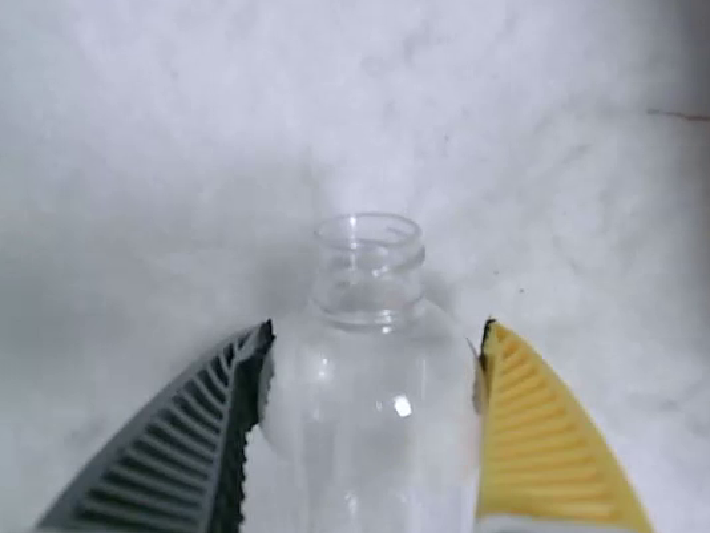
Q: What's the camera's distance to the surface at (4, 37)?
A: Maybe 0.116 metres.
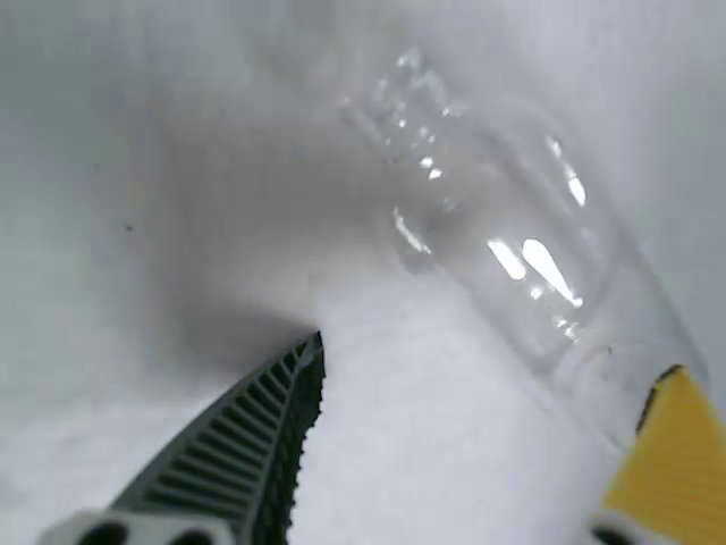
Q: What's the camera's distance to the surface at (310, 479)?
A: Maybe 0.130 metres.
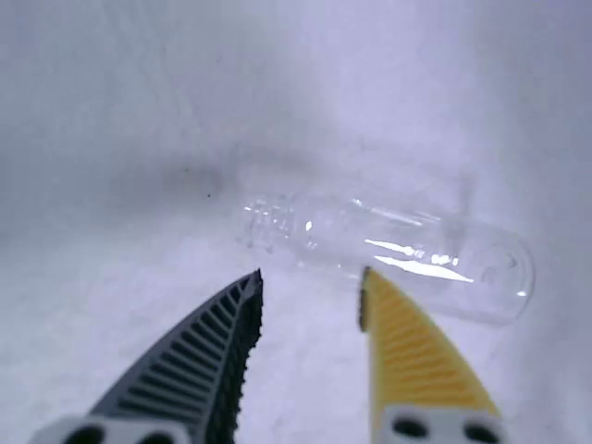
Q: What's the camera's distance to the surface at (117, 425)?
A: Maybe 0.073 metres.
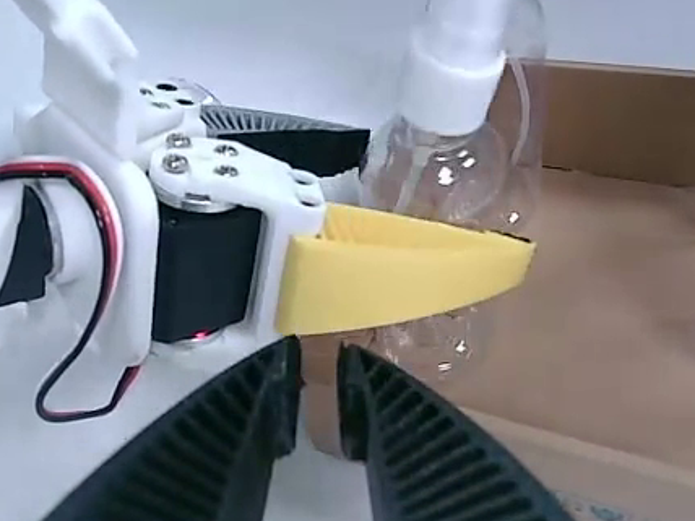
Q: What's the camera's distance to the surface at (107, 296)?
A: Maybe 0.139 metres.
